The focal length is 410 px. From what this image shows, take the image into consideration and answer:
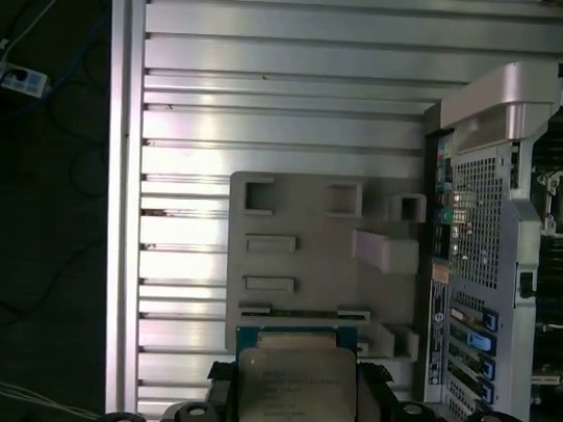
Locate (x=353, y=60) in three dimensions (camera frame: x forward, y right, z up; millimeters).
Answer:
(470, 81, 170)

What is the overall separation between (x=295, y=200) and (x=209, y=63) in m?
0.18

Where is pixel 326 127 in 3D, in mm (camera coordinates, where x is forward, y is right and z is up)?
(470, 51, 95)

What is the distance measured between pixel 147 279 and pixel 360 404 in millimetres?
375

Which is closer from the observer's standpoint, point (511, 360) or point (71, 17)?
point (511, 360)

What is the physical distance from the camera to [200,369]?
469 millimetres

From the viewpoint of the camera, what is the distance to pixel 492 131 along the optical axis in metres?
0.35

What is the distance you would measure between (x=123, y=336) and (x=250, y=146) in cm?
26.3

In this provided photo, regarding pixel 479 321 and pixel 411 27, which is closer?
pixel 479 321

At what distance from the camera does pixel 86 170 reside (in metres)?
1.23

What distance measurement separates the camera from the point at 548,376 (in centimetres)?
46.1

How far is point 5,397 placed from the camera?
1.24 m

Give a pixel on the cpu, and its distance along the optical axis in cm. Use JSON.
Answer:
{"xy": [296, 394], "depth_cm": 14.2}

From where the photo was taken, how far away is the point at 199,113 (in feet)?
1.52

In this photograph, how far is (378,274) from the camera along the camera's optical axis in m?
0.47

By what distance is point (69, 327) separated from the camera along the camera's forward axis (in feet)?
4.08

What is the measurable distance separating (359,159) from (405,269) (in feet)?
0.58

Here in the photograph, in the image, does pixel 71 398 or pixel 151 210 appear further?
pixel 71 398
